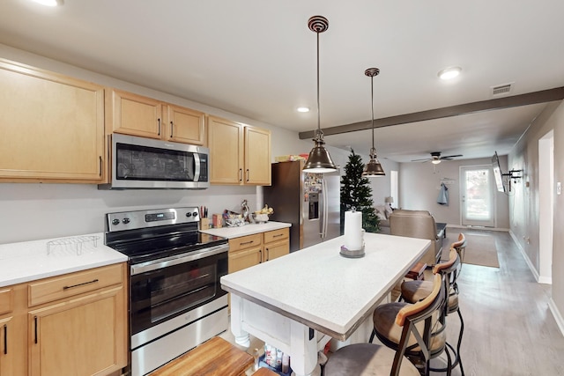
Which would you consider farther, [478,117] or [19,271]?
[478,117]

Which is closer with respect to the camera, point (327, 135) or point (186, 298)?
point (186, 298)

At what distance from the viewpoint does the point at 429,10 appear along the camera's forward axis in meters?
1.49

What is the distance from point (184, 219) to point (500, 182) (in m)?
5.90

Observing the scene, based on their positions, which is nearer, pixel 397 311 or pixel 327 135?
pixel 397 311

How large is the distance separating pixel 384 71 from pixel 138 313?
9.23ft

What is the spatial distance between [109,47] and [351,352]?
254 centimetres

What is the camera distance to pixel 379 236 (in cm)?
258

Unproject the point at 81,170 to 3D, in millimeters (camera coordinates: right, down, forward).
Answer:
(-1536, -135, 1946)

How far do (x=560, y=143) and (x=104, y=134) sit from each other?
4.40m

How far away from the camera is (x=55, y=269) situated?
1.54 metres

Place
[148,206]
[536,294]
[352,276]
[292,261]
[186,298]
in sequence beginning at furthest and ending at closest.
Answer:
[536,294] > [148,206] > [186,298] > [292,261] > [352,276]

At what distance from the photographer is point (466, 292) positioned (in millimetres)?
3320

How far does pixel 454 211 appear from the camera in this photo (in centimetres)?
882

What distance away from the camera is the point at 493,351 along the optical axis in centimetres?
214

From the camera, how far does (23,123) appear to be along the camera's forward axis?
1.70 m

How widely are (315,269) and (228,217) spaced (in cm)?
190

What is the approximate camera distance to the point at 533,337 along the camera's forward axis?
2.33 metres

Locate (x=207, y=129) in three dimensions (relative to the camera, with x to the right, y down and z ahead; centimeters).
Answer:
(-82, -64, 278)

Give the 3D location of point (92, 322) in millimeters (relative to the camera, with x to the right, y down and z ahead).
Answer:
(-1274, 905, 1704)

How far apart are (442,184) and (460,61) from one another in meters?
8.14

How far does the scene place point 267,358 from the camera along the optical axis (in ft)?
4.67

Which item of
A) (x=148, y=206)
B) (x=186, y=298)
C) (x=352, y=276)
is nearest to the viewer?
(x=352, y=276)
